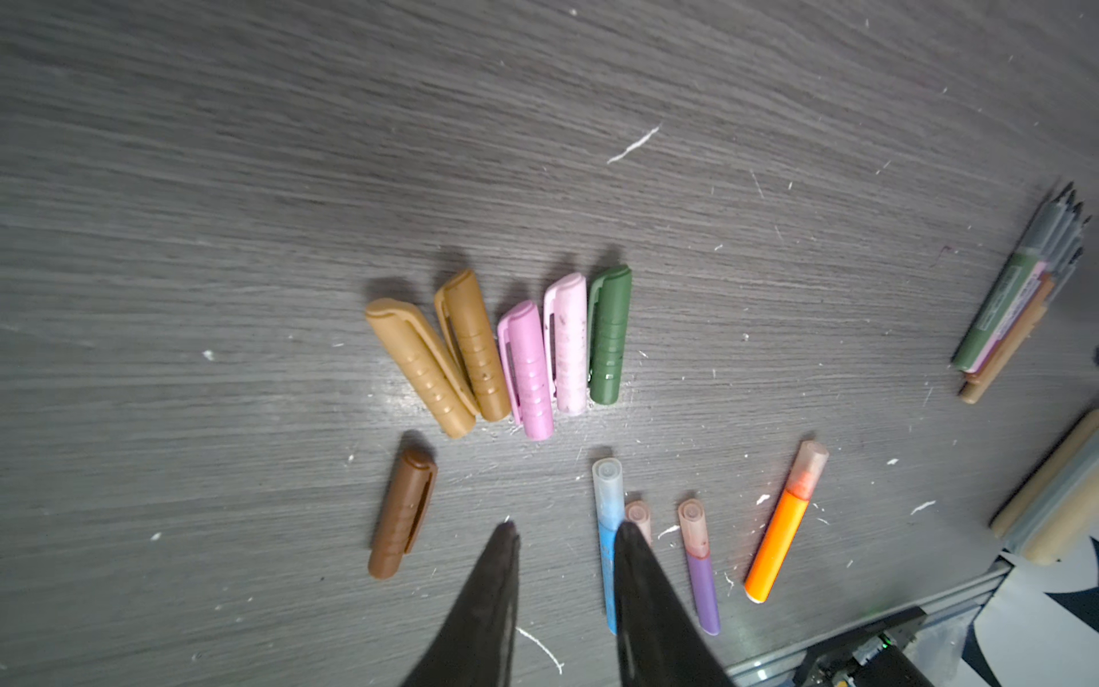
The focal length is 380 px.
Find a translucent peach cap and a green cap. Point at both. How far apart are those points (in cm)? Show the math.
Translucent peach cap: at (692, 513), depth ≈ 23.5 cm
Green cap: at (608, 301), depth ≈ 15.5 cm
Difference across the image ≈ 13.1 cm
Depth difference = 23.5 - 15.5 = 8.0 cm
Straight-line distance = √(difference across the image² + depth difference²) = √(13.1² + 8.0²) = 15.3 cm
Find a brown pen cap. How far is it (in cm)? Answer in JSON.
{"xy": [418, 470], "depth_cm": 15.3}
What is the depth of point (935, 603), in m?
0.495
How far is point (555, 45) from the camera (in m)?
0.125
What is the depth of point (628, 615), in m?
0.071
